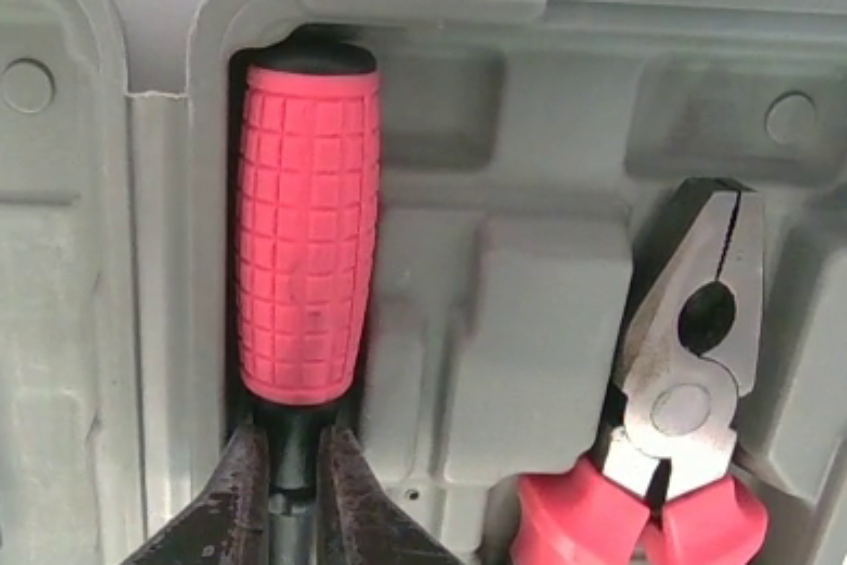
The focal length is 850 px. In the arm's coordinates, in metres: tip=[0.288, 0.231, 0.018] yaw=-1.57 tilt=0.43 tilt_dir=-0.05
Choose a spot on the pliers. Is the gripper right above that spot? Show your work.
Pliers: pixel (655, 488)
Where the gripper would land: (292, 440)
Offset right in the picture ≈ 0.067 m
Offset up in the picture ≈ -0.011 m
Picture right, in the arm's axes = (cos(yaw), sin(yaw)) = (cos(-1.57), sin(-1.57)) = (0.001, -1.000)
Picture up, in the arm's axes = (-sin(yaw), cos(yaw)) = (1.000, 0.001)
Move = offset right · picture right + offset up · picture up = 0.067 · (0.001, -1.000) + (-0.011) · (1.000, 0.001) = (-0.011, -0.067) m
New position = tip + move = (0.288, 0.231) + (-0.011, -0.067) = (0.277, 0.164) m
Distance to move = √((-0.011)² + (-0.067)²) = 0.068 m
Lined up (within 0.02 m)? 0.068 ≥ 0.02, so no
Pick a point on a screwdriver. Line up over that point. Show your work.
Screwdriver: pixel (308, 141)
Where the gripper would land: (292, 440)
Offset right in the picture ≈ 0.002 m
Offset up in the picture ≈ 0.054 m
Picture right, in the arm's axes = (cos(yaw), sin(yaw)) = (cos(-1.57), sin(-1.57)) = (0.001, -1.000)
Picture up, in the arm's axes = (-sin(yaw), cos(yaw)) = (1.000, 0.001)
Move = offset right · picture right + offset up · picture up = 0.002 · (0.001, -1.000) + 0.054 · (1.000, 0.001) = (0.054, -0.002) m
New position = tip + move = (0.288, 0.231) + (0.054, -0.002) = (0.342, 0.229) m
Distance to move = √(0.054² + (-0.002)²) = 0.054 m
Lined up to begin with (within 0.02 m)? 0.054 ≥ 0.02, so no
